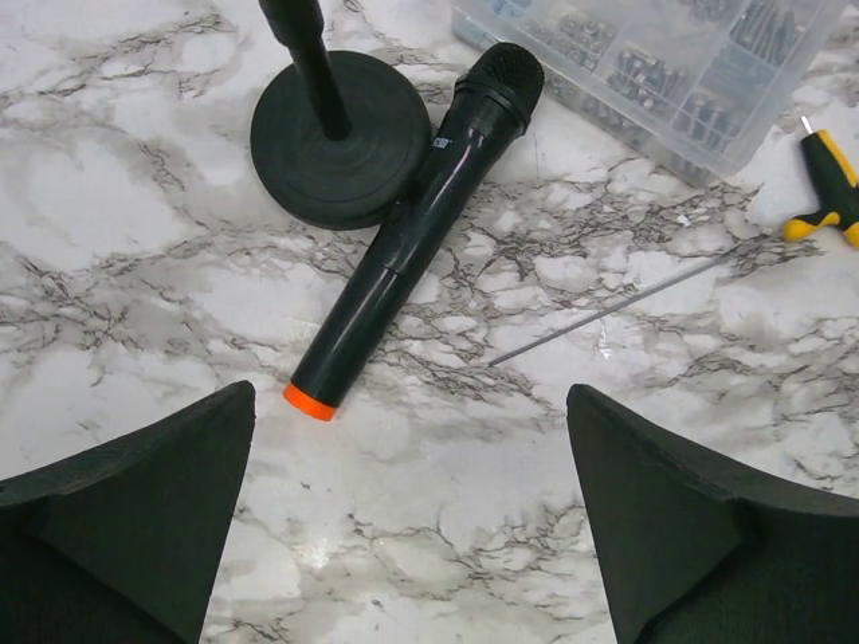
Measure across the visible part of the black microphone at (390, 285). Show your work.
Actual size ≈ 23.8 cm
Opposite edges: (317, 417), (523, 48)
Apparent size = √((523 − 317)² + (417 − 48)²) = 423 px
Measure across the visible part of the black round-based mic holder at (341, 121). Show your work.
Actual size ≈ 10.6 cm
Opposite edges: (255, 109), (429, 122)
Apparent size = √((429 − 255)² + (122 − 109)²) = 174 px
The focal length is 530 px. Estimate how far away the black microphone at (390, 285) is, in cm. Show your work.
Depth = focal length × actual size ÷ apparent size = 530 × 23.8 ÷ 423 = 29.8 cm
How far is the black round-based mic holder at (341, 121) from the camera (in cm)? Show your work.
Depth = focal length × actual size ÷ apparent size = 530 × 10.6 ÷ 174 = 32.3 cm
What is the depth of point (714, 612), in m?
0.073
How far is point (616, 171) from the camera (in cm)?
33.5
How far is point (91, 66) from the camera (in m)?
0.337
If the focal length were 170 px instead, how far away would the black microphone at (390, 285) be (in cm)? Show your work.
Depth = focal length × actual size ÷ apparent size = 170 × 23.8 ÷ 423 = 9.6 cm
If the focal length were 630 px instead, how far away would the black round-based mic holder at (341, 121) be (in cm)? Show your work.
Depth = focal length × actual size ÷ apparent size = 630 × 10.6 ÷ 174 = 38.4 cm
